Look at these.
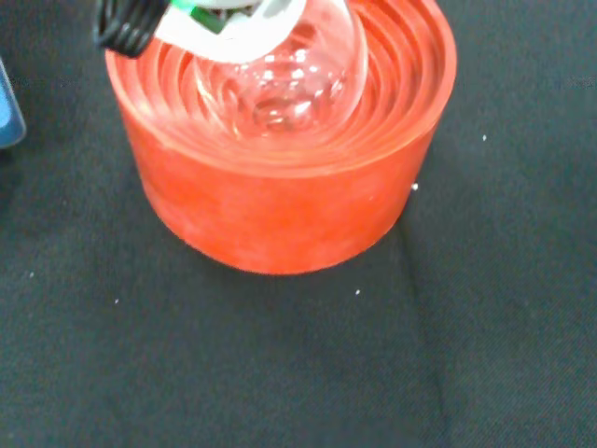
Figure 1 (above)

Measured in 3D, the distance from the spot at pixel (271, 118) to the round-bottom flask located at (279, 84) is 1.0 cm.
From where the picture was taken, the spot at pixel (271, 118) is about 16.1 cm away.
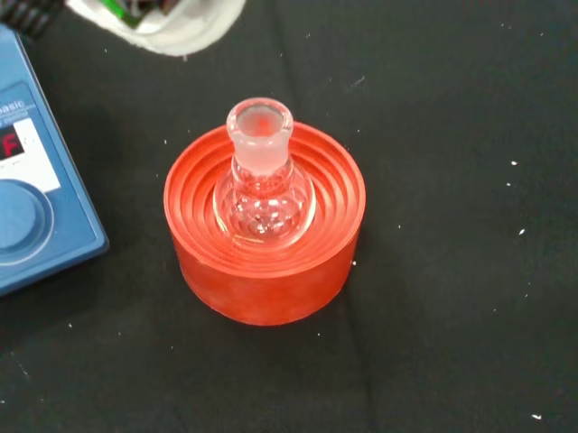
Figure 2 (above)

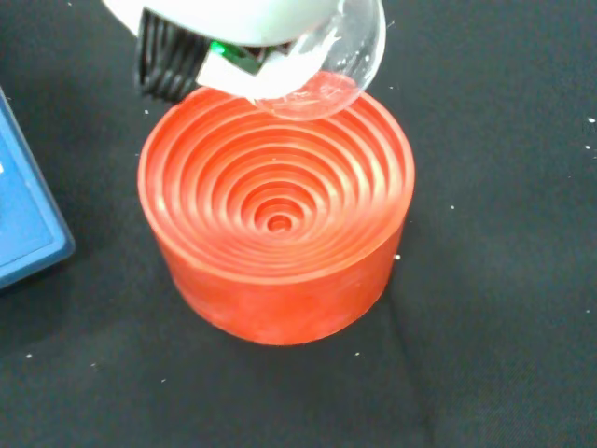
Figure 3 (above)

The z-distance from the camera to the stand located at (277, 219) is 22.8 cm.
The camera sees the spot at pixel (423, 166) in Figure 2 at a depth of 33.1 cm.
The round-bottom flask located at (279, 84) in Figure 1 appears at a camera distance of 15.7 cm.
